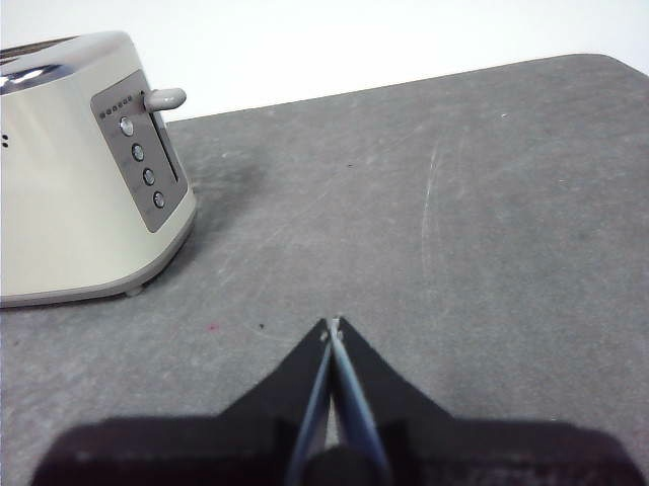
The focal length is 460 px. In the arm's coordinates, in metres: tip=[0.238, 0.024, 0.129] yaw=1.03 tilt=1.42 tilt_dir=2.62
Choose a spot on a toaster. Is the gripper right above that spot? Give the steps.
Toaster: at (99, 203)
Where the gripper would land: below the image
Offset right in the image ≈ -0.170 m
Offset up in the image ≈ 0.204 m
Image right, in the arm's axes = (cos(yaw), sin(yaw)) = (cos(1.03), sin(1.03)) = (0.515, 0.857)
Image up, in the arm's axes = (-sin(yaw), cos(yaw)) = (-0.857, 0.515)
Move = offset right * image right + offset up * image up = -0.170 * (0.515, 0.857) + 0.204 * (-0.857, 0.515) = (-0.262, -0.041) m
Goal = tip + move = (0.238, 0.024) + (-0.262, -0.041) = (-0.024, -0.017) m
Distance to move = sqrt((-0.262)^2 + (-0.041)^2) = 0.265 m
Lined up (within 0.02 m)? 0.265 >= 0.02, so no
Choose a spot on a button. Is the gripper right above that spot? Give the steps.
Button: at (125, 122)
Where the gripper would land: below the image
Offset right in the image ≈ -0.152 m
Offset up in the image ≈ 0.246 m
Image right, in the arm's axes = (cos(yaw), sin(yaw)) = (cos(1.03), sin(1.03)) = (0.515, 0.857)
Image up, in the arm's axes = (-sin(yaw), cos(yaw)) = (-0.857, 0.515)
Move = offset right * image right + offset up * image up = -0.152 * (0.515, 0.857) + 0.246 * (-0.857, 0.515) = (-0.289, -0.004) m
Goal = tip + move = (0.238, 0.024) + (-0.289, -0.004) = (-0.051, 0.020) m
Distance to move = sqrt((-0.289)^2 + (-0.004)^2) = 0.289 m
Lined up (within 0.02 m)? 0.289 >= 0.02, so no
